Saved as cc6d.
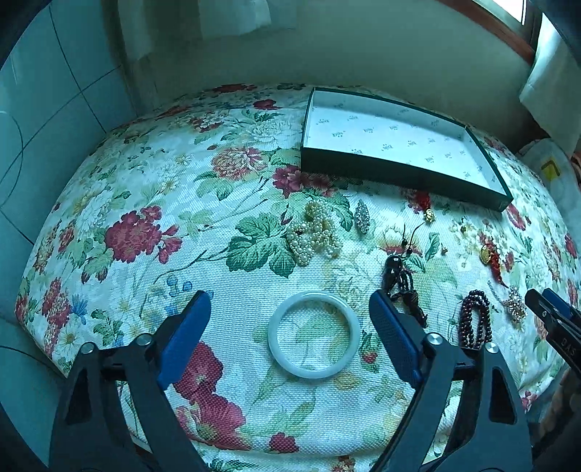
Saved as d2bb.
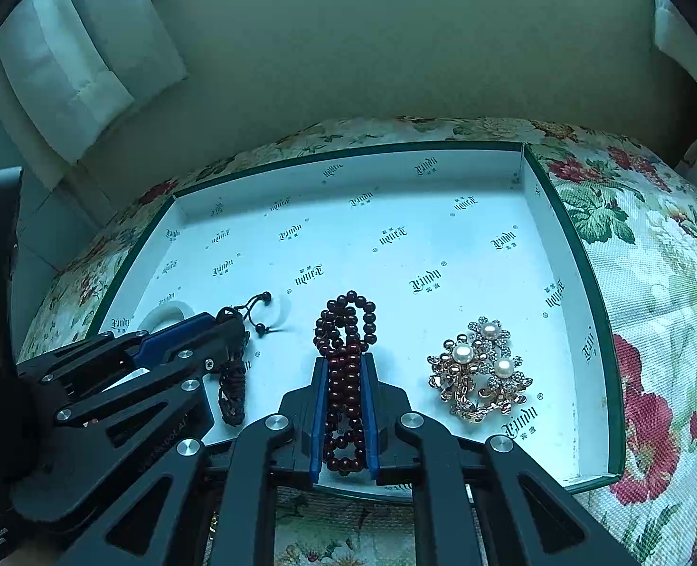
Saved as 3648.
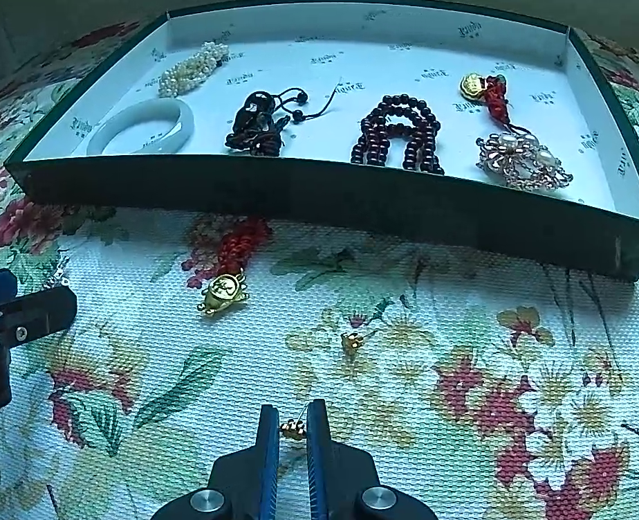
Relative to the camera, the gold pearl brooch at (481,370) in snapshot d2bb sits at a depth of 11.1 centimetres.
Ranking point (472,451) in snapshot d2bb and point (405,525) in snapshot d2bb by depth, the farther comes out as point (405,525) in snapshot d2bb.
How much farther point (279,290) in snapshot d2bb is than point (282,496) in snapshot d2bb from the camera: 7.4 centimetres.
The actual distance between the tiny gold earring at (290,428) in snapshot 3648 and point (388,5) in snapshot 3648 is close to 29.2 centimetres.
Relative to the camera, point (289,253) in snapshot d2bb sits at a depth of 19.9 centimetres.
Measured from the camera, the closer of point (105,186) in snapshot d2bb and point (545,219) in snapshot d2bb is point (545,219) in snapshot d2bb.
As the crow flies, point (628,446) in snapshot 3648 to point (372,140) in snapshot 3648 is 16.4 centimetres.
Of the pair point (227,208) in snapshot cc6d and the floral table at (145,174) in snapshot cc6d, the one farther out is the floral table at (145,174) in snapshot cc6d.
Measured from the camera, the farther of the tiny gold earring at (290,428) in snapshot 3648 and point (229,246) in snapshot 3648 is point (229,246) in snapshot 3648.
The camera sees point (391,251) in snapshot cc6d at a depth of 19.9 centimetres.
